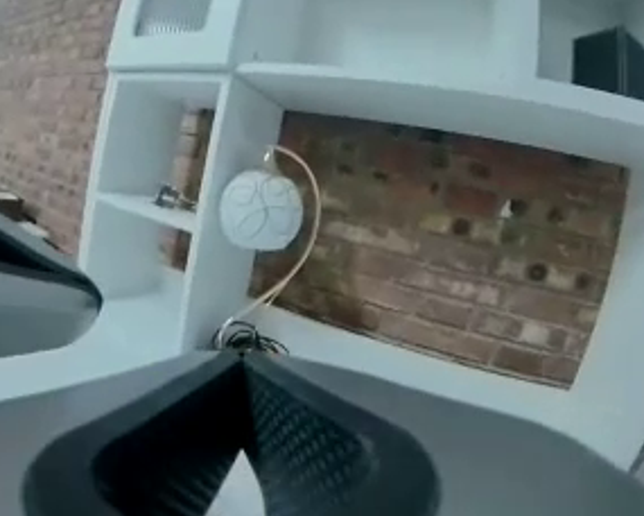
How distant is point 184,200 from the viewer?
1.903 ft

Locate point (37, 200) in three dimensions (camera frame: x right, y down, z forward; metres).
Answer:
(-1.147, -0.190, 1.072)

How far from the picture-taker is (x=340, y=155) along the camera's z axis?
721 mm

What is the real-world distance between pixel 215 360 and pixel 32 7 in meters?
2.014

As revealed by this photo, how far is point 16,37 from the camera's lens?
40.91 inches

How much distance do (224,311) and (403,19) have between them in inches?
26.90

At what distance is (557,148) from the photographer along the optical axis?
546 millimetres

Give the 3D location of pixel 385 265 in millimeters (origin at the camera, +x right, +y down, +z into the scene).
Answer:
(133, 18, 735)

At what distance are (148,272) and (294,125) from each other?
1.650ft

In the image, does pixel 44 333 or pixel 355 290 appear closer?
pixel 44 333

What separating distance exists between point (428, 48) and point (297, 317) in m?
0.602

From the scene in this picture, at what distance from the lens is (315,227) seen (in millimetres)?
753

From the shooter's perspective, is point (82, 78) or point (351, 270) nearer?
point (351, 270)

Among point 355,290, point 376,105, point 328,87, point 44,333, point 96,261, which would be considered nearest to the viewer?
point 44,333

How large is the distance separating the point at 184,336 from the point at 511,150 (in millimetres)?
695

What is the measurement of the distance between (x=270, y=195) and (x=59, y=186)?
3.501 ft

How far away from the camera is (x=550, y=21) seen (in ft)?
1.693

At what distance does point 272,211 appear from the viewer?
1.547 ft

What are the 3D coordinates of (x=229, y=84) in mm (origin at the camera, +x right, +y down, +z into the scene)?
(-134, -258, 452)

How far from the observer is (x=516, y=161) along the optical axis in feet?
2.070

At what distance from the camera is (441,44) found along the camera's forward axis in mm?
576

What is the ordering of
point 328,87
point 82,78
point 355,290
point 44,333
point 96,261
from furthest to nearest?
point 82,78 > point 355,290 > point 96,261 > point 328,87 > point 44,333

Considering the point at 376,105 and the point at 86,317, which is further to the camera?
the point at 376,105
